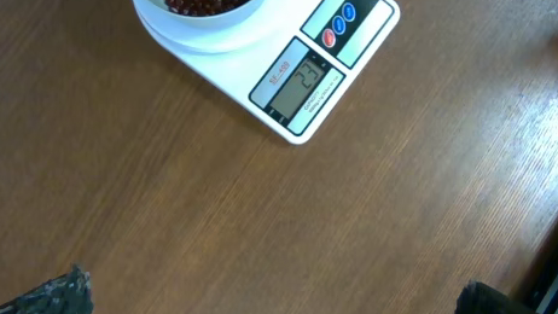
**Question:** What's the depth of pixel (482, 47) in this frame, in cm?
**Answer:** ~35.2 centimeters

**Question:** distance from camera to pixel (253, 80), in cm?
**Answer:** ~33.0 centimeters

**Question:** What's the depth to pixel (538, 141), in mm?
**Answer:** ~342 millimeters

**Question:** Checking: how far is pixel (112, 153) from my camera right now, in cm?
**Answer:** ~34.9 centimeters

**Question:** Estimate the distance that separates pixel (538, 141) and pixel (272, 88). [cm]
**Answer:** ~23.8 centimeters

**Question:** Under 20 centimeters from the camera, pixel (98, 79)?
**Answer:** No

